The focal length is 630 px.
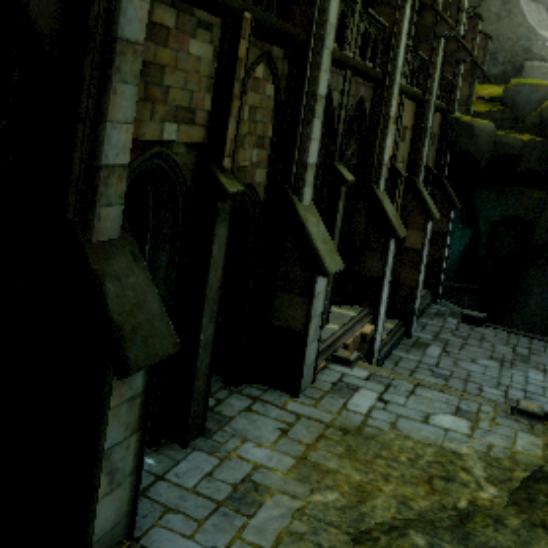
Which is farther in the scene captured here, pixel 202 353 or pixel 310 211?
pixel 310 211

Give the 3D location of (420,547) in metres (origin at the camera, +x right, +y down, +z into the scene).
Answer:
(1.78, 3.22, 8.49)

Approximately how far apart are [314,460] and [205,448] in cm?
167

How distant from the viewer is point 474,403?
44.1ft

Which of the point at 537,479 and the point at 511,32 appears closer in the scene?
the point at 537,479

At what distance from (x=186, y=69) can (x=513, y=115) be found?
97.3ft

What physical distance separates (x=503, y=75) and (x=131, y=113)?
124 feet

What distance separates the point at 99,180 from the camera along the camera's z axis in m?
6.43

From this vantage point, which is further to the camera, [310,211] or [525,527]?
[310,211]

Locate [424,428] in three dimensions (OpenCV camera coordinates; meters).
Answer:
(2.68, 2.63, 11.99)

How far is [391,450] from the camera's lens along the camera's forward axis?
11.0 meters

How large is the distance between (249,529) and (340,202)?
8052 millimetres

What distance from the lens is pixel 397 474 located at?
10.4m

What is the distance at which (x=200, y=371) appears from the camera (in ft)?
32.8

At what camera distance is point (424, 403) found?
13.1 metres

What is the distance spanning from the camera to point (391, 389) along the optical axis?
1349 cm

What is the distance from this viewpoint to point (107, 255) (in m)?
6.71

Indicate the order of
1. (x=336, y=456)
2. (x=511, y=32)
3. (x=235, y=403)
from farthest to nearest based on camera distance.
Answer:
1. (x=511, y=32)
2. (x=235, y=403)
3. (x=336, y=456)

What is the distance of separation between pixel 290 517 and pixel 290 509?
0.56 ft

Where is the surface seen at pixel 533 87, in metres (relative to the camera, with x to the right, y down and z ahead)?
(13.94, -10.07, 32.80)

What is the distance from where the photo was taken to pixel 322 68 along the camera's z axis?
11.4 metres

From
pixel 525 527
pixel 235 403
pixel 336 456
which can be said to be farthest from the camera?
pixel 235 403

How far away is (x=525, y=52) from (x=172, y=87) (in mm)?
36487
